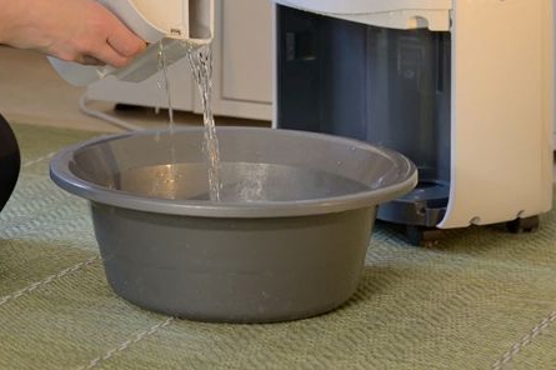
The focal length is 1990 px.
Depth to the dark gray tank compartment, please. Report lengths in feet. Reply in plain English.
The depth at the dark gray tank compartment is 7.0 ft.
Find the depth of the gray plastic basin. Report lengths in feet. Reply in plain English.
As far as I can tell, the gray plastic basin is 5.6 ft from the camera.
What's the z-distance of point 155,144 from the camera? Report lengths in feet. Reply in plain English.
The depth of point 155,144 is 6.4 ft.
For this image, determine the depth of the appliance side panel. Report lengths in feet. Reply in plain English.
Seen from the camera, the appliance side panel lies at a depth of 6.6 ft.
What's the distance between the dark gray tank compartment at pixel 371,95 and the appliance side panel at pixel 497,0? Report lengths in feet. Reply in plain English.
Between the dark gray tank compartment at pixel 371,95 and the appliance side panel at pixel 497,0, the distance is 0.6 ft.
